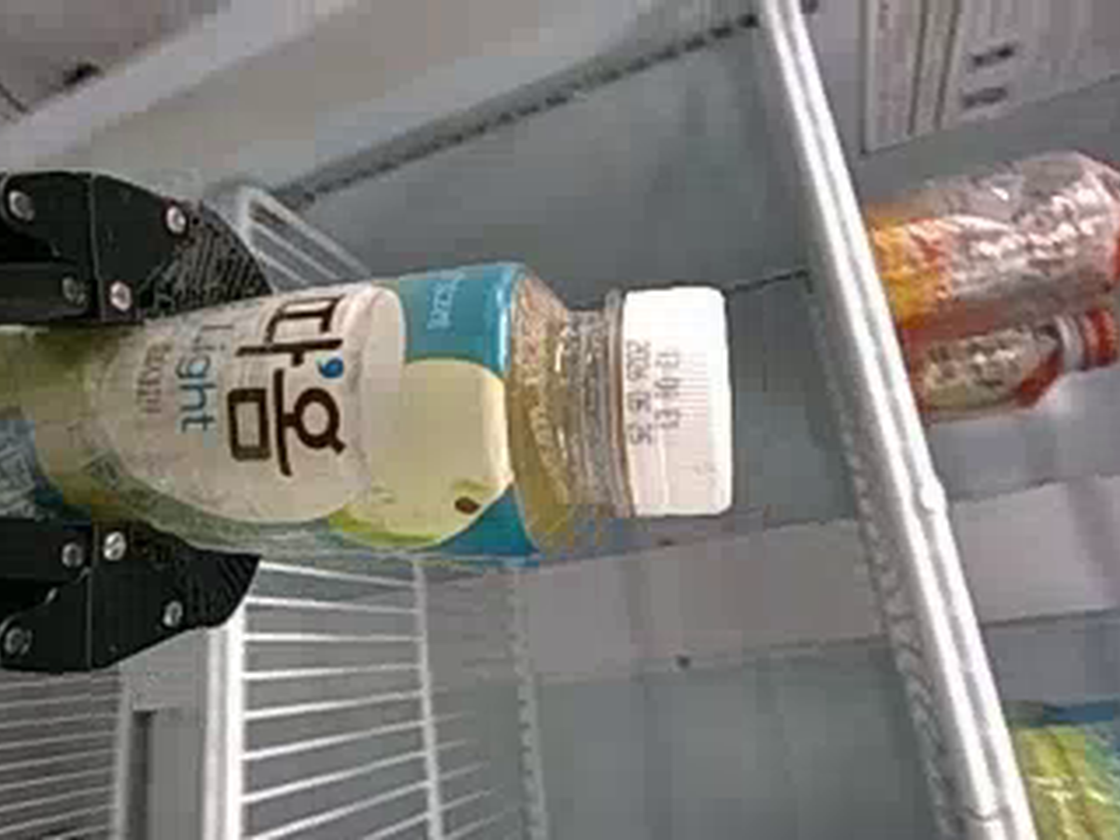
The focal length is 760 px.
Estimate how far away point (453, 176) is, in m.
0.44
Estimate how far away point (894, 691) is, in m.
0.53
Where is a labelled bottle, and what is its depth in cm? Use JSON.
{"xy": [428, 414], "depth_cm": 12.0}
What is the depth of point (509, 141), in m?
0.42
